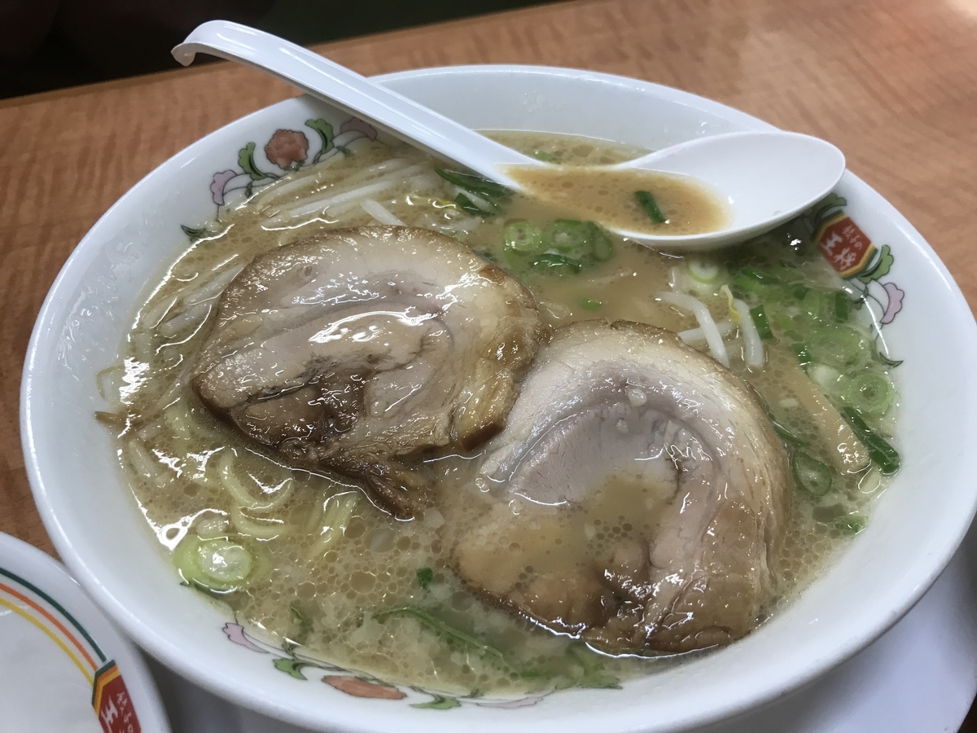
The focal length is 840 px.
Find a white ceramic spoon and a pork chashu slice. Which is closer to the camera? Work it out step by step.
White ceramic spoon: pixel (715, 157), depth ≈ 21.0 cm
Pork chashu slice: pixel (367, 353), depth ≈ 16.9 cm
Depths: 16.9 < 21.0
Closer to the camera: pork chashu slice
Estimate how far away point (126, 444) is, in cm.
16.7
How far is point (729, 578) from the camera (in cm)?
14.3
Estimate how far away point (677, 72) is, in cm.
27.1
